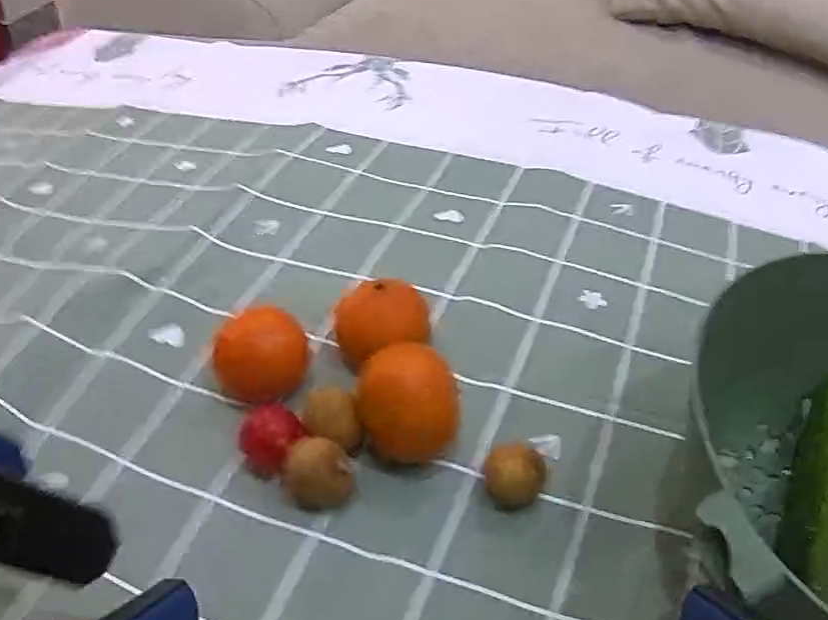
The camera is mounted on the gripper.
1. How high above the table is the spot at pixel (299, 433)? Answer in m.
about 0.018 meters
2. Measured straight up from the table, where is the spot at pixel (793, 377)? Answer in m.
about 0.026 meters
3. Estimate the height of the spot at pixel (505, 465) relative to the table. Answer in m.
about 0.018 meters
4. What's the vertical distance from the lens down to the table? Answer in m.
about 0.246 meters
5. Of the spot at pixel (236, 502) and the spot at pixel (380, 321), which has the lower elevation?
the spot at pixel (236, 502)
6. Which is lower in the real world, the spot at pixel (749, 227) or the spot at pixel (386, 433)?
the spot at pixel (749, 227)
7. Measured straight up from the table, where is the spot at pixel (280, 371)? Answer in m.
about 0.020 meters
